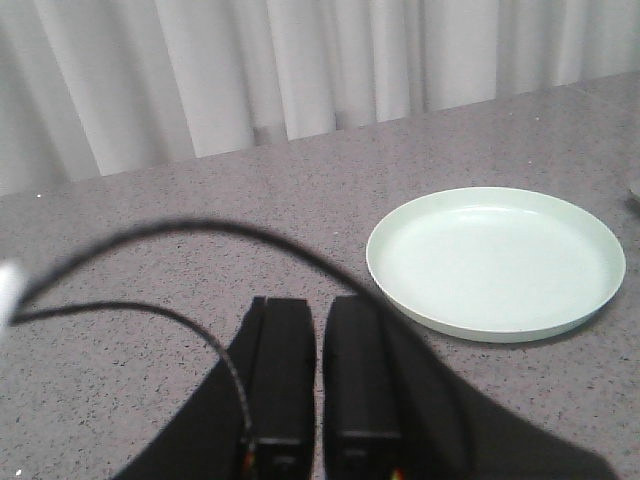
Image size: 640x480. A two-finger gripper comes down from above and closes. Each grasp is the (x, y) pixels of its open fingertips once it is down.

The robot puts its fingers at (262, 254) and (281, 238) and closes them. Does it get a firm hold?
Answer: Yes

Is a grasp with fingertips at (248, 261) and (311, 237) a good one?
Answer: Yes

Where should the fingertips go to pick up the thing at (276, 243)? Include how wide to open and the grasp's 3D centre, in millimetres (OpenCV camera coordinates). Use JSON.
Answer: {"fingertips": [[249, 251], [272, 232]], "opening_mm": 33, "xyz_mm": [-56, 23, 462]}

